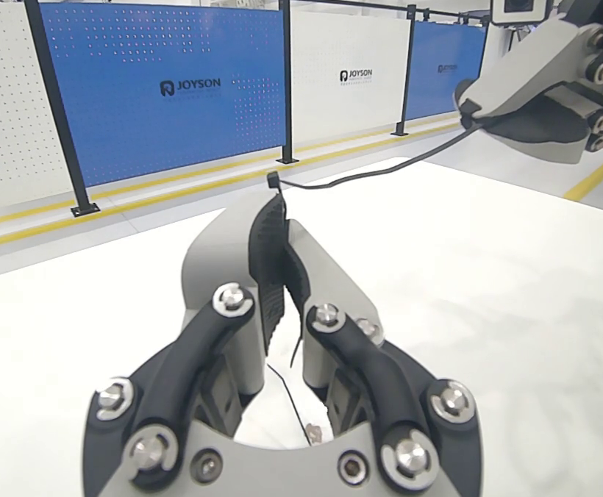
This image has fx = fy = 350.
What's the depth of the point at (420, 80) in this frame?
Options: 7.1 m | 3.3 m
3.3 m
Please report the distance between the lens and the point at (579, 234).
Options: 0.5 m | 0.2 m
0.5 m
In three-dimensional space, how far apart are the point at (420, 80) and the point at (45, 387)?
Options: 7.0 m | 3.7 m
3.7 m
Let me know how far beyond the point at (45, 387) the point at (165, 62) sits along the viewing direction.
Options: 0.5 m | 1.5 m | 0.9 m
1.5 m
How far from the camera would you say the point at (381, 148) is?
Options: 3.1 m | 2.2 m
3.1 m
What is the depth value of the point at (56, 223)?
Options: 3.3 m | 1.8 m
1.8 m
